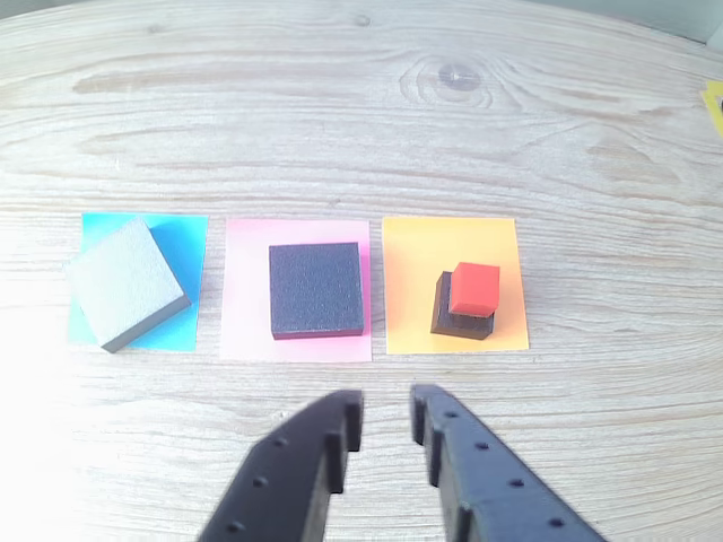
What depth does the camera see the red cube at column 475, row 289 at?

Roughly 0.332 m.

Find the distance between the point at column 443, row 312 and the camera.

Roughly 0.349 m.

What's the depth to the dark grey block at column 461, row 321?

Roughly 0.349 m.

What's the depth to the black block at column 316, row 289?

Roughly 0.360 m.

How far does the camera sit from the point at column 107, row 272?

Roughly 0.365 m.

please estimate depth for the point at column 132, row 224

Roughly 0.383 m.

